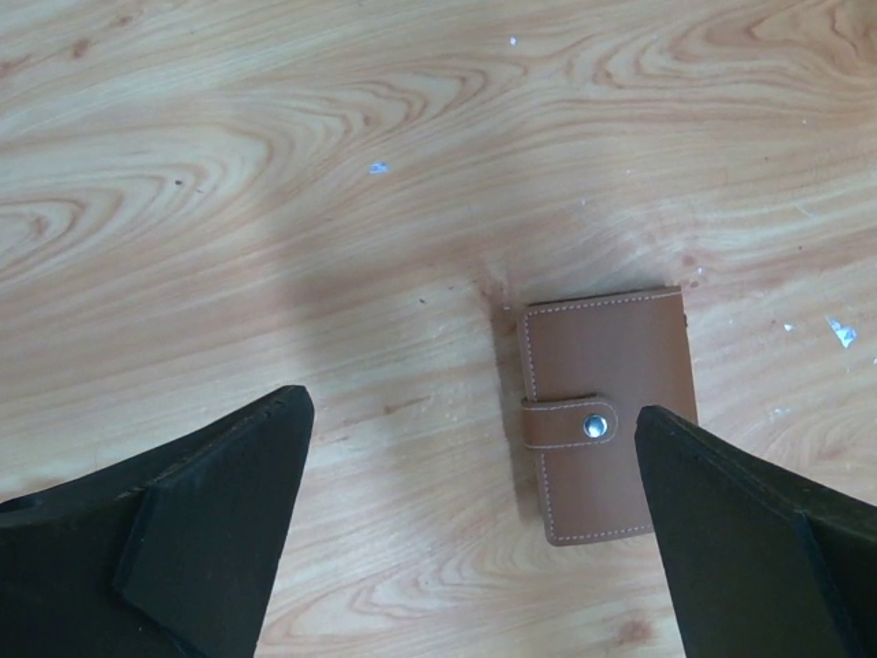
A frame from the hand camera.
The Euclidean distance from the gripper fingertips to the brown cover at pixel column 606, row 343 is 11.8 centimeters.
